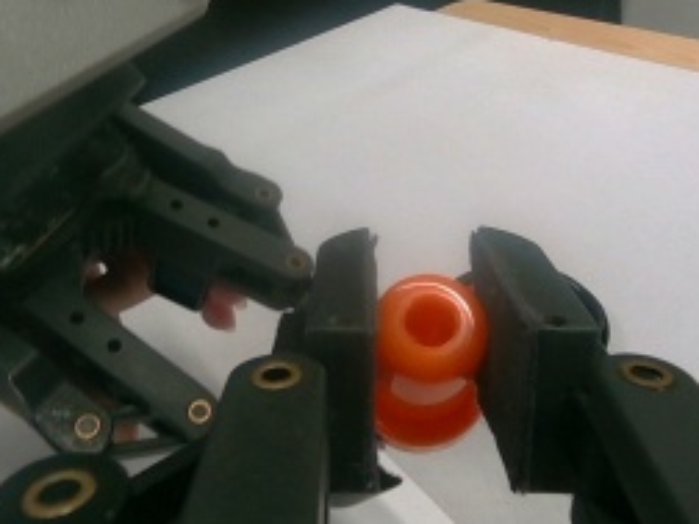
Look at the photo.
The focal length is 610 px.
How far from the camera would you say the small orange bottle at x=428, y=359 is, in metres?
Roughly 0.087 metres.

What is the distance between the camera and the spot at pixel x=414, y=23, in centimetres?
Roughly 55.0 centimetres.

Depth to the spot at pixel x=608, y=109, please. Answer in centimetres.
Roughly 36.7 centimetres.

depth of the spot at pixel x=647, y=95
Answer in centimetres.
Roughly 37.3 centimetres.

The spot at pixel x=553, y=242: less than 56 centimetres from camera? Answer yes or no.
Yes.

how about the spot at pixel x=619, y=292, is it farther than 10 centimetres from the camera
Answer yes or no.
Yes.

